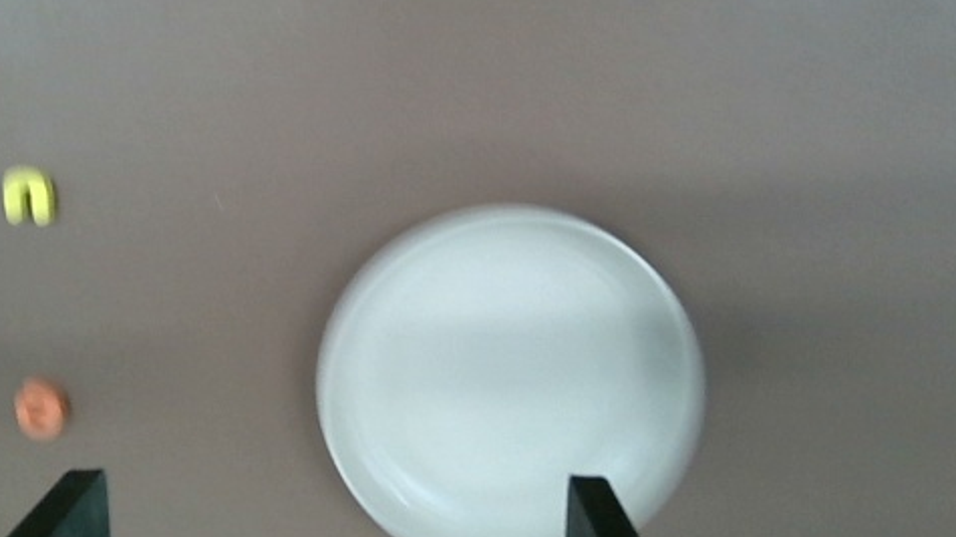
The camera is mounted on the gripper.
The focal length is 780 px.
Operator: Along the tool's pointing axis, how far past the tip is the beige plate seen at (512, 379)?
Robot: 25.4cm
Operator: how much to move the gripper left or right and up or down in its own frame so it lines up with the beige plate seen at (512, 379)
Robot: 7.7cm to the right, then 6.2cm down
